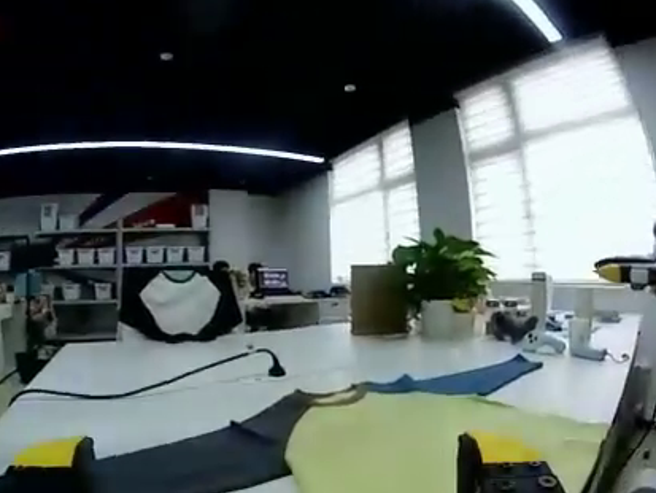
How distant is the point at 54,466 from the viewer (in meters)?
0.056

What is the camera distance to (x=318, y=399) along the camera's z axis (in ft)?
1.630

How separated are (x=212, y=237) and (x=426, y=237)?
342.0cm

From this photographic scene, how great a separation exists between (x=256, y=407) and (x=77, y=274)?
5135 millimetres

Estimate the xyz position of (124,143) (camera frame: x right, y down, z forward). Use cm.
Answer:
(-225.0, -125.9, 318.8)

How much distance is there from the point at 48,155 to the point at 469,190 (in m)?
5.182

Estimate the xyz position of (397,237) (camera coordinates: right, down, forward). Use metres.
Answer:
(0.778, -0.107, 3.673)

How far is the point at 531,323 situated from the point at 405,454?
760mm

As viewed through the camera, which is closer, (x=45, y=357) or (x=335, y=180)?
(x=45, y=357)

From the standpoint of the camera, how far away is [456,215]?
9.537 ft

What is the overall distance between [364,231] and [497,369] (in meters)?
3.569

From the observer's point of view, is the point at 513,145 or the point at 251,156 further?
the point at 251,156

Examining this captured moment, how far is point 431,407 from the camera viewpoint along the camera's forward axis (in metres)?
0.451

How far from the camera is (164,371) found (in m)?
0.643

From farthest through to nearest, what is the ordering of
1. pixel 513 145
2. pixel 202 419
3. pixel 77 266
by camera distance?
pixel 77 266, pixel 513 145, pixel 202 419

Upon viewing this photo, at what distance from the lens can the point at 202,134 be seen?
12.101ft

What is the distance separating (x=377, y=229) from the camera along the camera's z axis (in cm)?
398.0

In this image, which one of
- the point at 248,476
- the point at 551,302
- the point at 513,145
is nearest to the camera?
the point at 248,476

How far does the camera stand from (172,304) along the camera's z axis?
114.0 cm

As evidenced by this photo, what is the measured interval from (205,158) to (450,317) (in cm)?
453.5

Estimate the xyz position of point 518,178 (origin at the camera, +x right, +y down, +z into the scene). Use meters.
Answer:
(1.573, -0.593, 2.394)

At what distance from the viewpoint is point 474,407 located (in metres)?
0.437

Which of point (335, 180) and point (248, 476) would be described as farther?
point (335, 180)
